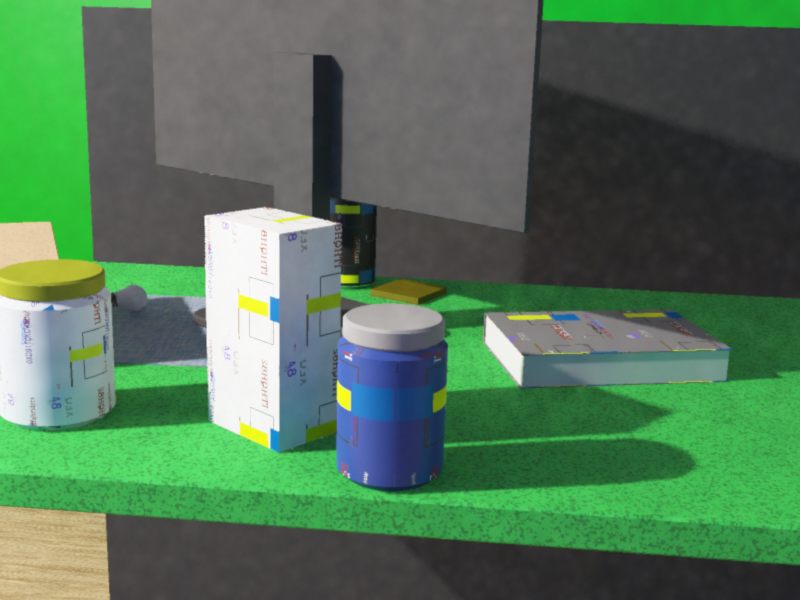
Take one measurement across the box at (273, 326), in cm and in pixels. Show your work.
True span ≈ 18.5 cm
Edges: (273, 209), (273, 449)
Span in the image = 449 − 209 = 240 px
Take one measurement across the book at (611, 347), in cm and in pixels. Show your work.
True span ≈ 22.4 cm
Edges: (489, 350), (727, 346)
Span in the image = √((727 − 489)² + (350 − 346)²) = 238 px
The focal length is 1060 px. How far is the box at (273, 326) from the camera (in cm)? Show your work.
Distance from the camera = focal length × true span ÷ span in the image = 1060 × 18.5 ÷ 240 = 81.7 cm
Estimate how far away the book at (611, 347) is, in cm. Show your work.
Distance from the camera = focal length × true span ÷ span in the image = 1060 × 22.4 ÷ 238 = 99.8 cm
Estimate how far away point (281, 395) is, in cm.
78.7
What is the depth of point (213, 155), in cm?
116.5
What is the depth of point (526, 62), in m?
0.877
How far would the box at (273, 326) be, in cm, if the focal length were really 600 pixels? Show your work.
Distance from the camera = focal length × true span ÷ span in the image = 600 × 18.5 ÷ 240 = 46.2 cm
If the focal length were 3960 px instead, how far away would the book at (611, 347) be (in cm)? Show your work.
Distance from the camera = focal length × true span ÷ span in the image = 3960 × 22.4 ÷ 238 = 372.7 cm
